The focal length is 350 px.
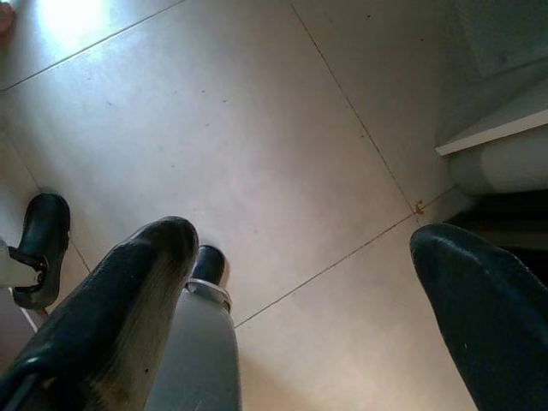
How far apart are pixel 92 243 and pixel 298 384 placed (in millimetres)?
469

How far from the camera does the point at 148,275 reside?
0.069 meters

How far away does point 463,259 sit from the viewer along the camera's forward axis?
7.6 centimetres

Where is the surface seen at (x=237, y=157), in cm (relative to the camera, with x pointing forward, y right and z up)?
(63.8, -6.4, 8.7)

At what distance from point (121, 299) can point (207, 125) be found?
60.1 centimetres

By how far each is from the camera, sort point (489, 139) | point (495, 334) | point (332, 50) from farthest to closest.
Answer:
point (332, 50), point (489, 139), point (495, 334)

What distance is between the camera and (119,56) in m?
0.618

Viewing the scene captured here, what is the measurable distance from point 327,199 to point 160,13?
0.461m

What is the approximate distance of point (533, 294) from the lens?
2.44 inches

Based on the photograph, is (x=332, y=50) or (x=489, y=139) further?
(x=332, y=50)

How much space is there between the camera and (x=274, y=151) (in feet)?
2.119

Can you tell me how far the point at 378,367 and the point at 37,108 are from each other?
802 millimetres

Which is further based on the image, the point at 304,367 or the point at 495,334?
the point at 304,367

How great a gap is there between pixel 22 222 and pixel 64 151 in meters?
0.142

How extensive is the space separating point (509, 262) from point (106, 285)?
0.255 feet

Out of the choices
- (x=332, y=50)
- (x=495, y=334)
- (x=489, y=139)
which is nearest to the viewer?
(x=495, y=334)

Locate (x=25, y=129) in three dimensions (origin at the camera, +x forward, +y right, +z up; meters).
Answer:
(0.599, -0.430, 0.130)

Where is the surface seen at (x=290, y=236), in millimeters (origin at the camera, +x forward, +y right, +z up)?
(654, 34, -61)

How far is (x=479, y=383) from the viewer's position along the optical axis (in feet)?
0.239

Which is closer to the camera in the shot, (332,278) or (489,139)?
(489,139)

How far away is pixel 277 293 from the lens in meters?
0.655

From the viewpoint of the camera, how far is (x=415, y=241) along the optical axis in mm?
99

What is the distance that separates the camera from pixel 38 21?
0.604 meters
